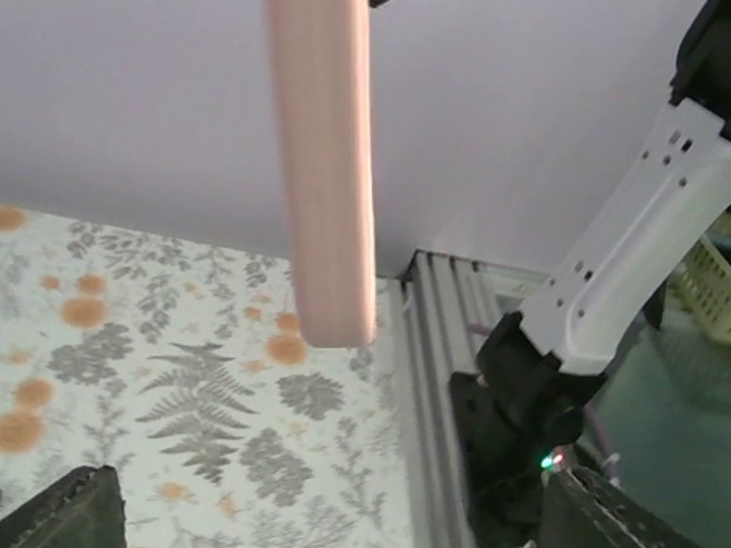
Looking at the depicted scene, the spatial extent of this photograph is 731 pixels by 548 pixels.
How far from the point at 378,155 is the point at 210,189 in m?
0.201

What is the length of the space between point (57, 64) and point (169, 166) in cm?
15.9

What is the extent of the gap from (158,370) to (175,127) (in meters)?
0.291

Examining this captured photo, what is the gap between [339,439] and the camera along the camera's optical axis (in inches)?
23.19

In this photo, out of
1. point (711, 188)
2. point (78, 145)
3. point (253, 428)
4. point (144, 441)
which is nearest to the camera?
point (711, 188)

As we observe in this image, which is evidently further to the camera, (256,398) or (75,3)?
(75,3)

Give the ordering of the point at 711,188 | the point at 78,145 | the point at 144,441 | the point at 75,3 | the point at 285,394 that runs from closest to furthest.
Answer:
the point at 711,188 < the point at 144,441 < the point at 285,394 < the point at 75,3 < the point at 78,145

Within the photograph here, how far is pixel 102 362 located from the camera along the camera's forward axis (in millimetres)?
583

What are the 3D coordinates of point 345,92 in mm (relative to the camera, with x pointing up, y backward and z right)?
(22, -82, -3)

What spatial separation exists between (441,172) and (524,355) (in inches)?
12.97

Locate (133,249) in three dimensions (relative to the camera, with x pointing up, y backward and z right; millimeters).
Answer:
(27, -715, -251)

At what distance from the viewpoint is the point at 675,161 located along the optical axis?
43.3cm

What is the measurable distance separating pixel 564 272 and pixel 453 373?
219mm

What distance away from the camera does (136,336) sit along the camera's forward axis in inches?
24.36

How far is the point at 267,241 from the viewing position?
83.3 cm

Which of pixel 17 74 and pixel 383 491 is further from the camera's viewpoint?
pixel 17 74

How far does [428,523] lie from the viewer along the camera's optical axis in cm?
54.7

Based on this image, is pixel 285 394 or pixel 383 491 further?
pixel 285 394

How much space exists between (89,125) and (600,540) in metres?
0.759

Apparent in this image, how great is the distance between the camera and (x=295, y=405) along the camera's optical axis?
0.605 metres

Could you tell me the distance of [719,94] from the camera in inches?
16.27

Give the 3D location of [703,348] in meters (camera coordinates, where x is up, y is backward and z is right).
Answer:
(-0.090, -0.843, 0.408)

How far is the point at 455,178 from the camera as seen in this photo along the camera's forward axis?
2.621 ft
